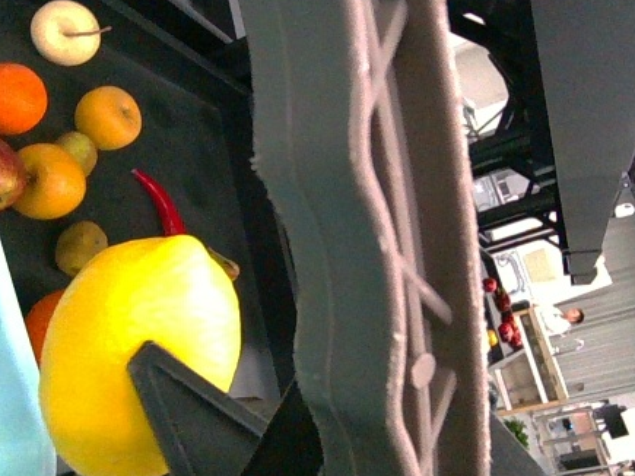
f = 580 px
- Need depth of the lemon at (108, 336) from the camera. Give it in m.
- 0.145 m
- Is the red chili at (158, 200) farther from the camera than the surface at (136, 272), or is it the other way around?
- the red chili at (158, 200)
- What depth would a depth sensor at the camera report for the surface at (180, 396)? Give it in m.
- 0.132 m
